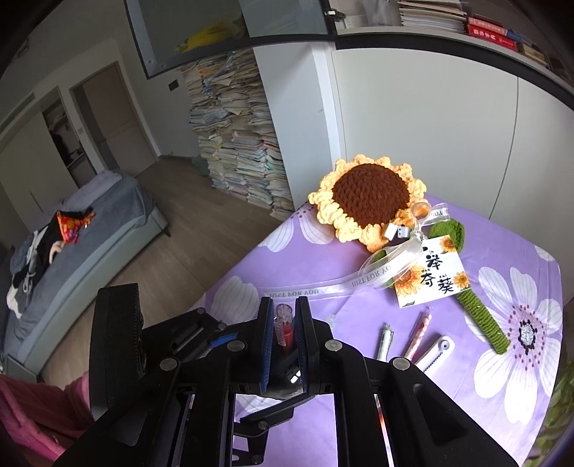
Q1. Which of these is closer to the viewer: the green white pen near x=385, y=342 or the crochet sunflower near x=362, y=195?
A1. green white pen

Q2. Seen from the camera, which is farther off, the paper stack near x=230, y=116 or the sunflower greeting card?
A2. paper stack

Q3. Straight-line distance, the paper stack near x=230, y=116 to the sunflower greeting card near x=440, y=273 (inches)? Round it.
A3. 46

